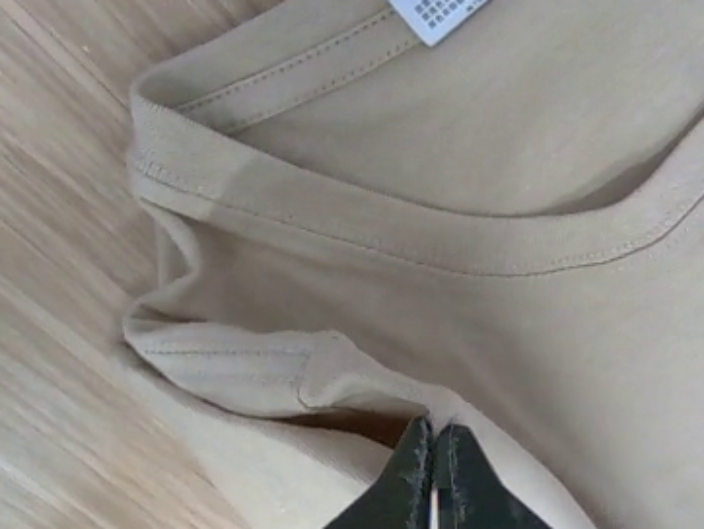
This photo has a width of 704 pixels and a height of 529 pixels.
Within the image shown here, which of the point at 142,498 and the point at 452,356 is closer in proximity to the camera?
the point at 452,356

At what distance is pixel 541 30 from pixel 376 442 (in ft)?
0.386

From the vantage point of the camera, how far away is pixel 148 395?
0.235 metres

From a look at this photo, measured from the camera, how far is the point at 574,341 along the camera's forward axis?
0.233 metres

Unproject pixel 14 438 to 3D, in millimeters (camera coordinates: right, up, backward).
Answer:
(-107, -56, -254)

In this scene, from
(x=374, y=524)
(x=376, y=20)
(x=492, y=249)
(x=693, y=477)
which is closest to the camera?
(x=374, y=524)

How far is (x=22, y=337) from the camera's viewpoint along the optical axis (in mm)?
239

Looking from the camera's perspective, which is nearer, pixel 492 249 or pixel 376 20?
pixel 376 20

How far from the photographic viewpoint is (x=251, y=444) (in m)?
0.222

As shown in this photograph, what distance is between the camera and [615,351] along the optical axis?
23.4 centimetres

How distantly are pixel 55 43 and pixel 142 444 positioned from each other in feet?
0.402

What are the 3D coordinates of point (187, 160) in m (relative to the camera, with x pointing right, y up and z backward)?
(-0.041, 0.026, -0.205)

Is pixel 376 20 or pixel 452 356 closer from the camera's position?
pixel 376 20

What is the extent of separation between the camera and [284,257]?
0.737 ft

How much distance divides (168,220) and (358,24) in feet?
0.237

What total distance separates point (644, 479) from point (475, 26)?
163 mm

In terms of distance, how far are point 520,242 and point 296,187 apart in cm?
6.5

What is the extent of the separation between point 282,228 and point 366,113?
39mm

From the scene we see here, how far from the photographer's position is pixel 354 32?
0.200 meters

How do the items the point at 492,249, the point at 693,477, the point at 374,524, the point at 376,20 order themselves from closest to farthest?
the point at 374,524
the point at 376,20
the point at 492,249
the point at 693,477

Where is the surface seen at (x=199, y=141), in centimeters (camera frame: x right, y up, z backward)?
(-3.8, 3.1, -20.4)

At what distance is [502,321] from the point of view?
9.07 inches

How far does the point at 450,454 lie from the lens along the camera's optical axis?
122 millimetres
